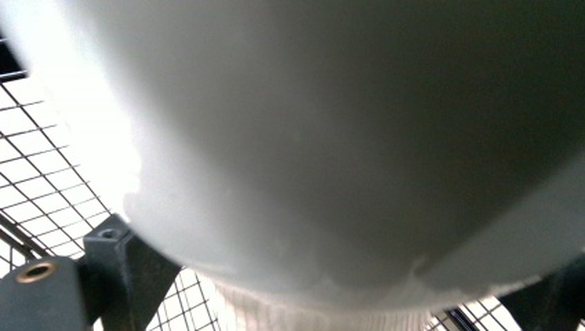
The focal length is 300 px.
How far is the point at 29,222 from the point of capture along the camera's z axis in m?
0.22

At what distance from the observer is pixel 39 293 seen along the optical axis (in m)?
0.05

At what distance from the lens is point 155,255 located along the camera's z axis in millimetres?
75

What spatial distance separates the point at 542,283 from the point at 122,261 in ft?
0.30

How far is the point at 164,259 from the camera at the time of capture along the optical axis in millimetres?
79

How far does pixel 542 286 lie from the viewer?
0.07m

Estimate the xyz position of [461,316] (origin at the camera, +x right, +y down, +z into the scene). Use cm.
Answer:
(10.1, 9.0, 17.7)

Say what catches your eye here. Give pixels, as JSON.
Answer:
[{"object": "tumbler", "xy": [345, 138]}]

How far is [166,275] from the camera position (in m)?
0.08

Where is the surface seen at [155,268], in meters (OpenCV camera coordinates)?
(-0.034, 0.026, 0.074)

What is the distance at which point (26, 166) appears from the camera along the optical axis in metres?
0.27

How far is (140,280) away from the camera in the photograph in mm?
68
